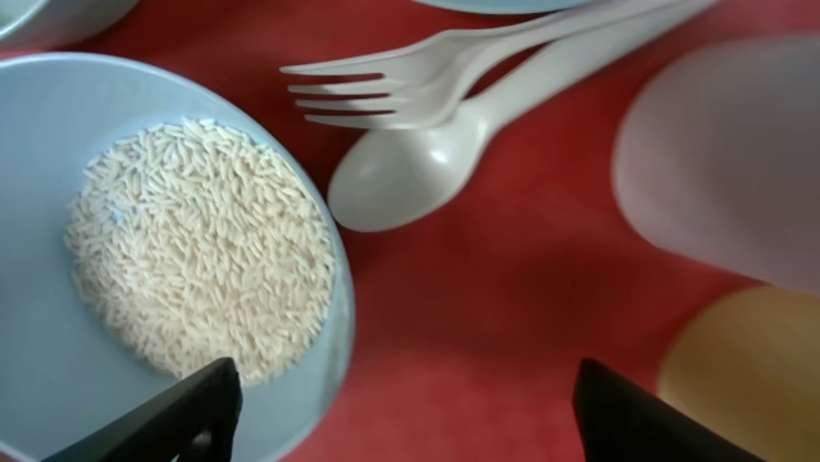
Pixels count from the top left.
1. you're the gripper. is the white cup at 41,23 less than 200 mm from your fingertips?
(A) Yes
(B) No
A
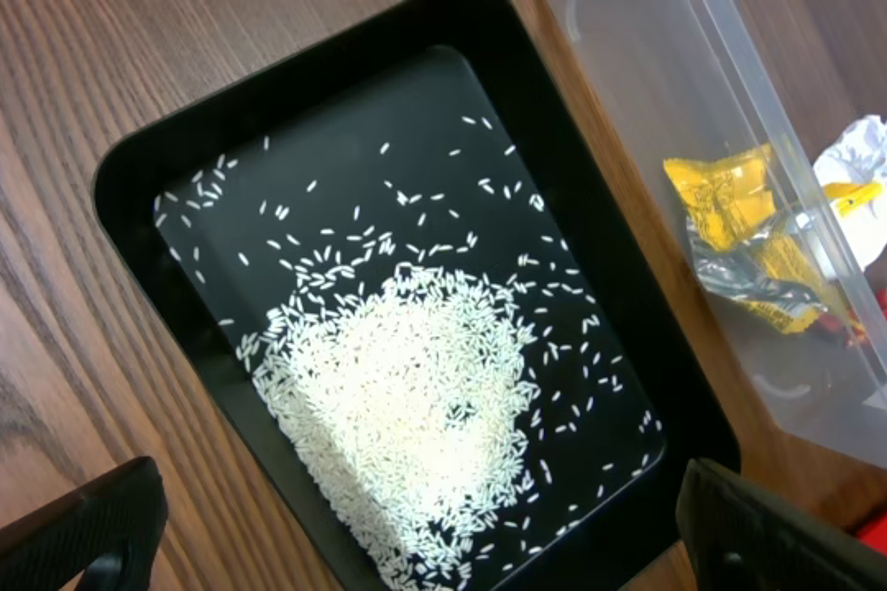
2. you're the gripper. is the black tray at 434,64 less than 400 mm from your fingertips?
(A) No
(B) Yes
B
